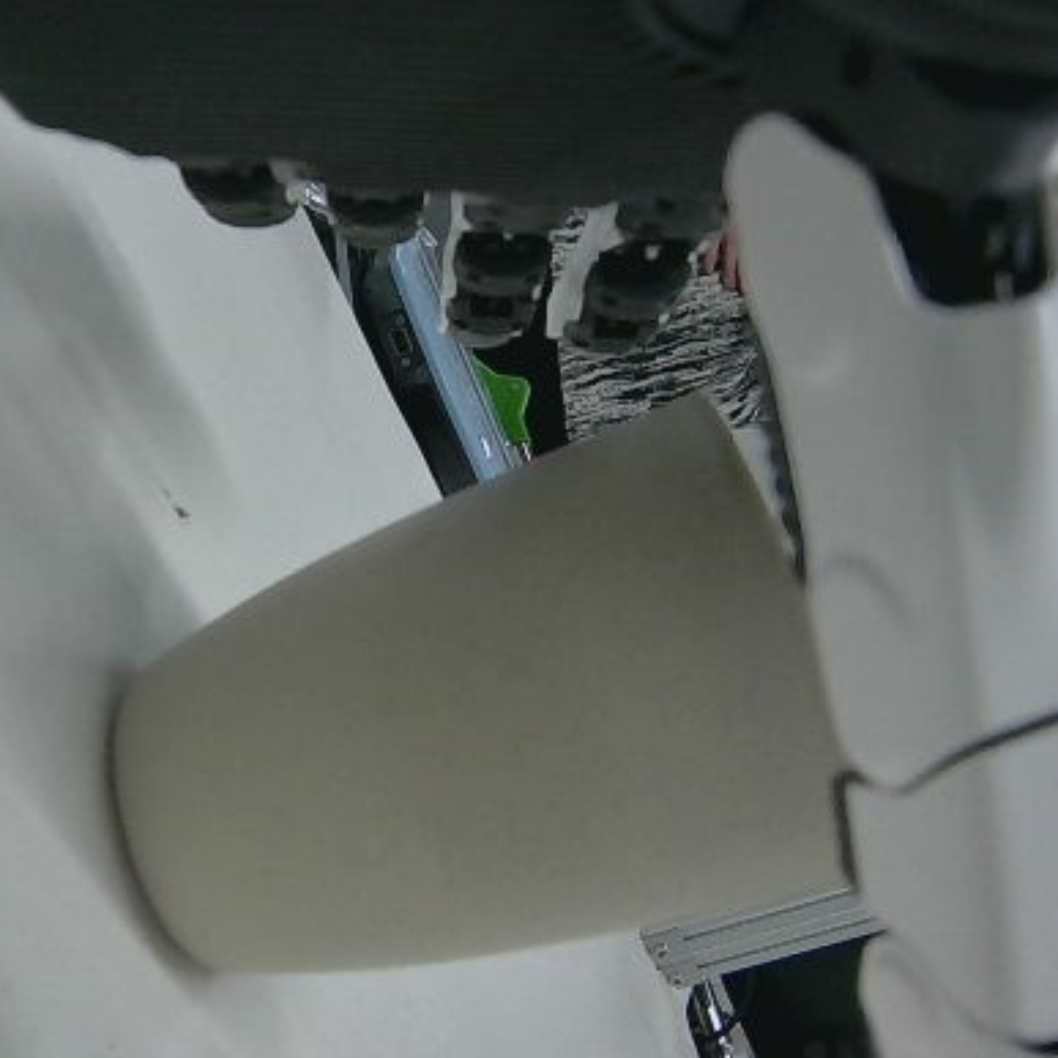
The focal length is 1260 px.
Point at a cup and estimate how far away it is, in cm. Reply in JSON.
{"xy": [504, 703], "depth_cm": 16.5}
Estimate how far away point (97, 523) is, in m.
0.228
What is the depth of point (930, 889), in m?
0.108
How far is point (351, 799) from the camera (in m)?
0.174
